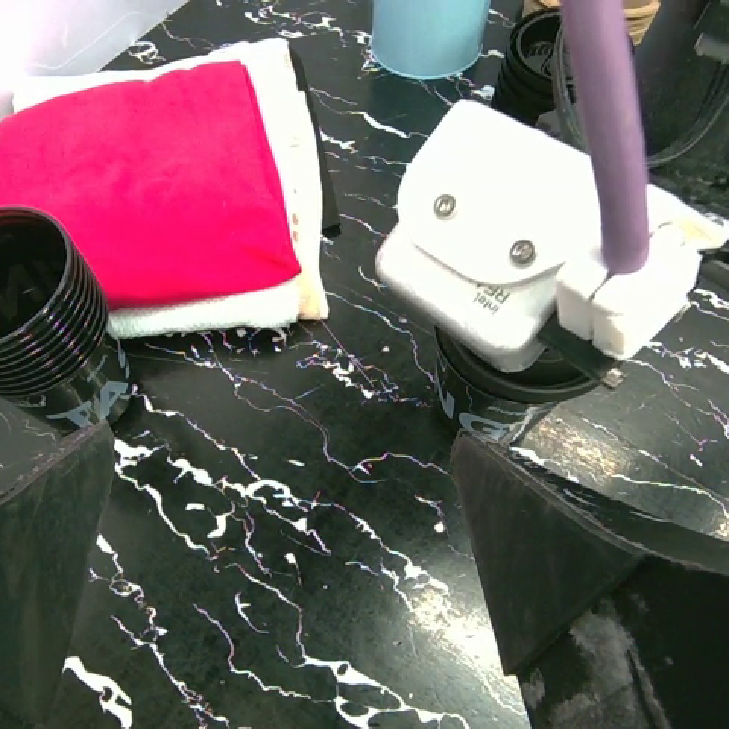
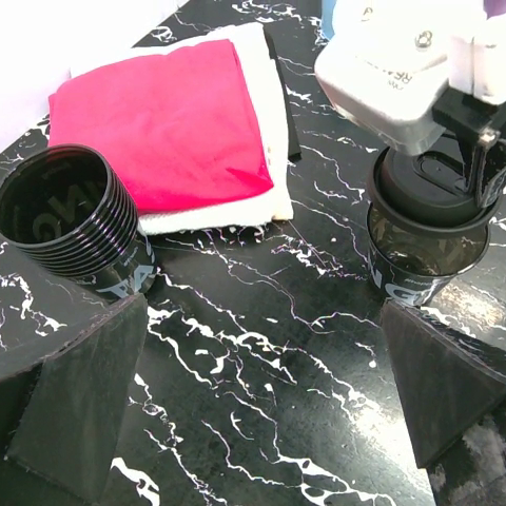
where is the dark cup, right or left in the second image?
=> left
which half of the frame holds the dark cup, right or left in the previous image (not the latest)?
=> left
